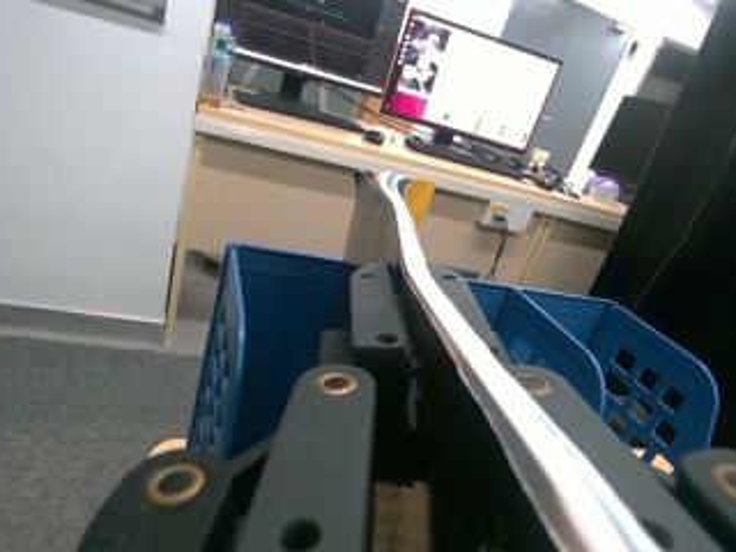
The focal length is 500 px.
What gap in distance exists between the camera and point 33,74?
3.737 ft

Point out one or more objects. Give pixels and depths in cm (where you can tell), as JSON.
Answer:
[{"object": "rack", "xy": [267, 323], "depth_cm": 25.1}, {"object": "magazine", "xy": [509, 399]}]

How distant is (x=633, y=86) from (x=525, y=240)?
4.285ft

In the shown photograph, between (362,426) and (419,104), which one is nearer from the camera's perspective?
(362,426)

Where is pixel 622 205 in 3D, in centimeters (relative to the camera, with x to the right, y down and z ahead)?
(96.3, -26.6, 191.5)

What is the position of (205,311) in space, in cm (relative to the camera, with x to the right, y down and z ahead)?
(-58.0, 12.8, 176.6)

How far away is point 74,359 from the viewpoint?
1.354 meters

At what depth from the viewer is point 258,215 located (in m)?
1.474

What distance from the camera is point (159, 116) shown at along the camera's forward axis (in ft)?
4.103

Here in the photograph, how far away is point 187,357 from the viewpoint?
1511mm

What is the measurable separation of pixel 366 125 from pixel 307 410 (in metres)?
1.803

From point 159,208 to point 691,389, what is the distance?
1345 mm

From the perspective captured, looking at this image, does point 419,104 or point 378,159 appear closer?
point 378,159

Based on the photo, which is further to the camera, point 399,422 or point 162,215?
point 162,215

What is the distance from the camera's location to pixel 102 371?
4.430ft

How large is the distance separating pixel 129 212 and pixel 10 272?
0.374 m

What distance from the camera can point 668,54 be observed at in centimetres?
242.2

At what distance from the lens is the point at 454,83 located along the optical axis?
1.743m
